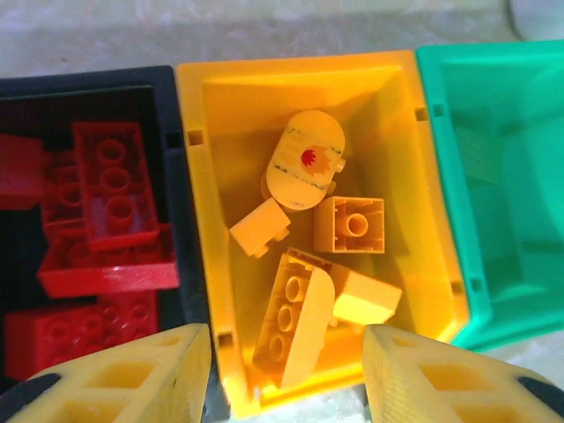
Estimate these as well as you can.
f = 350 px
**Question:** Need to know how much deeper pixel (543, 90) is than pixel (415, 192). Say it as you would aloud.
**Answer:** five centimetres

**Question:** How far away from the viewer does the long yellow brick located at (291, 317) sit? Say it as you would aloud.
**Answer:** eighteen centimetres

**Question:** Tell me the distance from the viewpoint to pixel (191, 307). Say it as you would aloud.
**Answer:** fourteen centimetres

